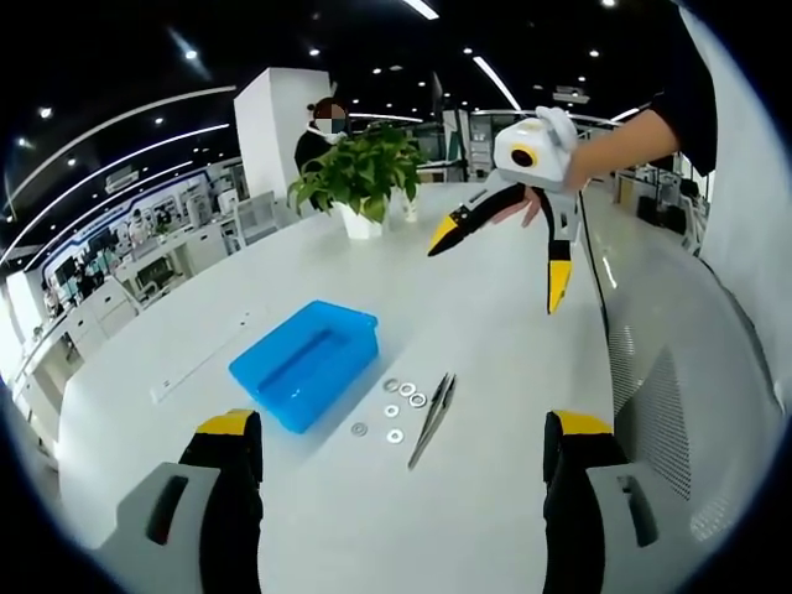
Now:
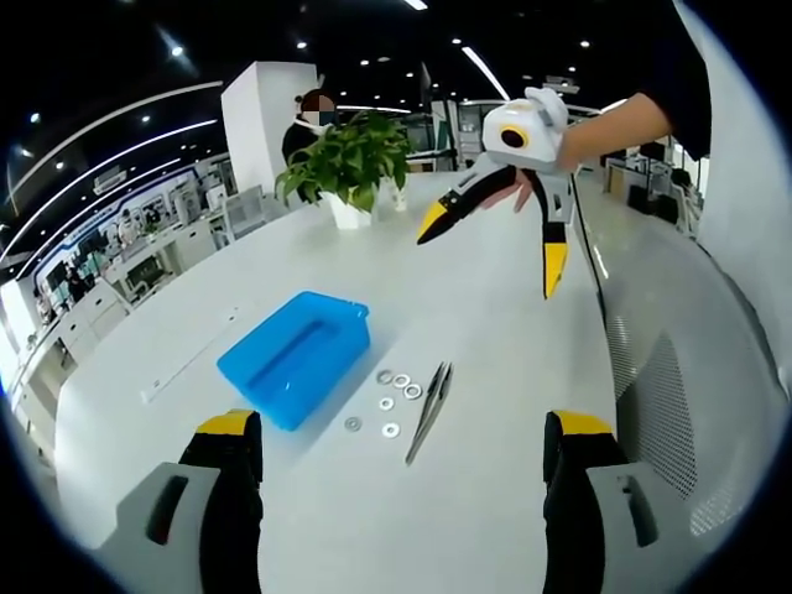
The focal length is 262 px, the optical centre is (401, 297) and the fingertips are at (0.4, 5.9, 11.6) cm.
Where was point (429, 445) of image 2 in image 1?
[431, 451]
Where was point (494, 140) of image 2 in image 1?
[504, 159]
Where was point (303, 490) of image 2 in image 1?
[308, 491]
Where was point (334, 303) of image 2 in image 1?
[344, 313]
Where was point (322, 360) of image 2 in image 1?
[331, 368]
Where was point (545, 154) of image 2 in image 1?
[553, 173]
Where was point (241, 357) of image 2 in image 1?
[253, 361]
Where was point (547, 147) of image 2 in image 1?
[555, 167]
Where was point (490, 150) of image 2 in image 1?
[501, 168]
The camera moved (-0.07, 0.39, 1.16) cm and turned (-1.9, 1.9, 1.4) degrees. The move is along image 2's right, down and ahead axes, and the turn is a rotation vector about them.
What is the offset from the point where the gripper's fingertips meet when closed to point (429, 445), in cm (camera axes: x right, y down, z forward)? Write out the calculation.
Match in image 1: (431, 451)
Lens distortion: too large to triangulate
Depth by eye ≈ 20.3 cm
Right of the camera ≈ 2.5 cm
Down from the camera ≈ 13.0 cm
From the fingertips = (right, down, depth) − fingertips = (2.5, 13.0, 20.3) − (0.4, 5.9, 11.6) = (2.1, 7.1, 8.7) cm
If I closed now, would that point be between the fingertips? no
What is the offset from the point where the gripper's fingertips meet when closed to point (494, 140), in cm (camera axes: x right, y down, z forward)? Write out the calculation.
Match in image 1: (504, 159)
Lens distortion: too large to triangulate
Depth by eye ≈ 20.8 cm
Right of the camera ≈ 9.0 cm
Down from the camera ≈ -15.2 cm
From the fingertips = (right, down, depth) − fingertips = (9.0, -15.2, 20.8) − (0.4, 5.9, 11.6) = (8.6, -21.1, 9.2) cm
If I closed now, would that point be between the fingertips? no
